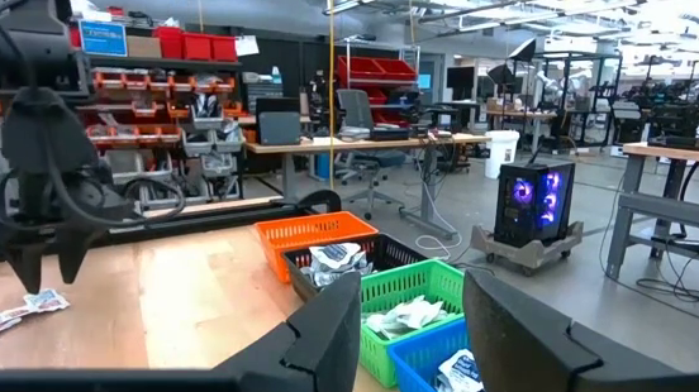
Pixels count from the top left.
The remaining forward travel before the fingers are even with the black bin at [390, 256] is 16 inches.
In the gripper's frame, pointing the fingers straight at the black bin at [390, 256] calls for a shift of 1 inch to the right and 8 inches down.
